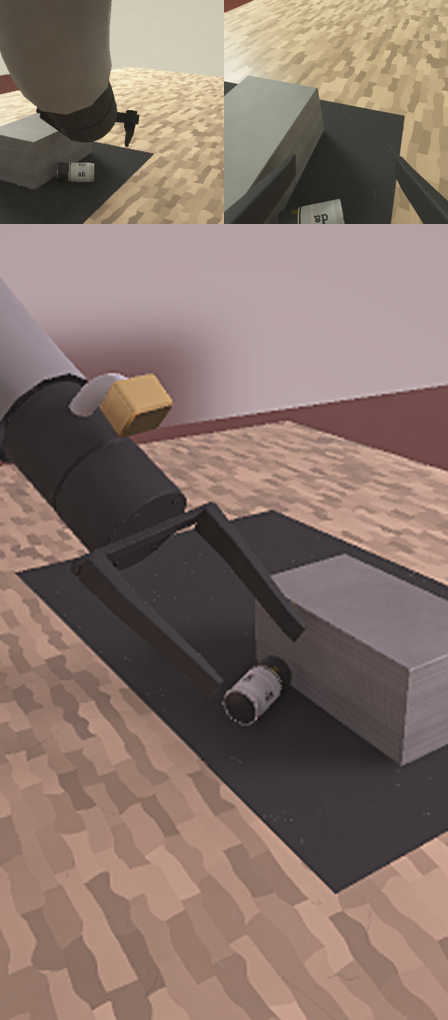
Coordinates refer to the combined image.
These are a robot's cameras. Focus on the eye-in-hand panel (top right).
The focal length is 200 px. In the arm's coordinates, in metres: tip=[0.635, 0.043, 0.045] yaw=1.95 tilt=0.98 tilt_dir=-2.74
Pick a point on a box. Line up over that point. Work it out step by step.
Box: pixel (254, 141)
Going straight down, the gripper lands at: (347, 196)
Offset right in the picture ≈ -0.070 m
Offset up in the picture ≈ 0.015 m
Picture right, in the arm's axes = (cos(yaw), sin(yaw)) = (cos(1.95), sin(1.95)) = (-0.370, 0.929)
Picture up, in the arm's axes = (-sin(yaw), cos(yaw)) = (-0.929, -0.370)
Move = offset right × picture right + offset up × picture up = -0.070 × (-0.370, 0.929) + 0.015 × (-0.929, -0.370) = (0.012, -0.071) m
Target = tip + move = (0.635, 0.043) + (0.012, -0.071) = (0.647, -0.028) m
Length of the move = √(0.012² + (-0.071)²) = 0.072 m
Lined up to begin with (within 0.02 m)? 0.072 ≥ 0.02, so no
